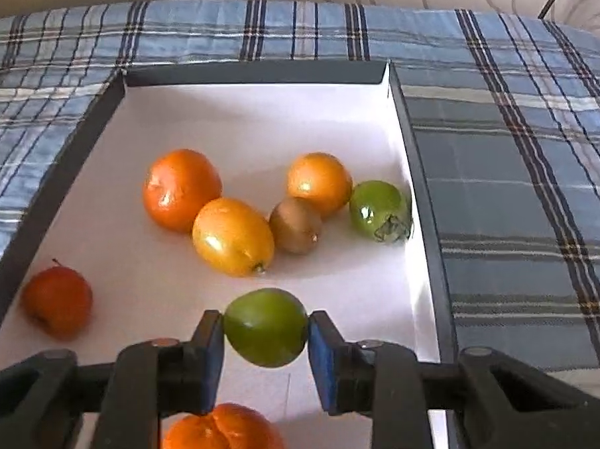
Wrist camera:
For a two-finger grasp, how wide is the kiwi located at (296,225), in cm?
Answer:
2.4
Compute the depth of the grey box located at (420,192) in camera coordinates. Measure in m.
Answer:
0.208
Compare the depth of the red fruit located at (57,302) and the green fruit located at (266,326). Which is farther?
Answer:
red fruit
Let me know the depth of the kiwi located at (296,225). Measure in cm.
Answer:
21.1
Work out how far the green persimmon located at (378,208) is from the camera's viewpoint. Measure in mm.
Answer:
215
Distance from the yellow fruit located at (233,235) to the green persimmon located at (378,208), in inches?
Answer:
2.6
